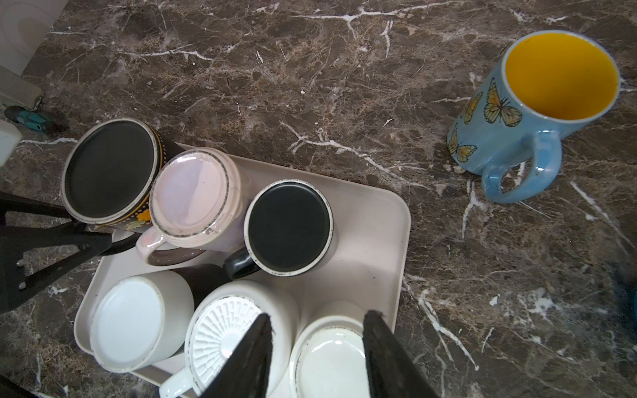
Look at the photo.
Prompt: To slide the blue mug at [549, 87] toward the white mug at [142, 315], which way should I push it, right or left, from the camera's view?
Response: left

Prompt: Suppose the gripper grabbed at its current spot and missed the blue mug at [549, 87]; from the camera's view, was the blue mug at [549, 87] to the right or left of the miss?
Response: right

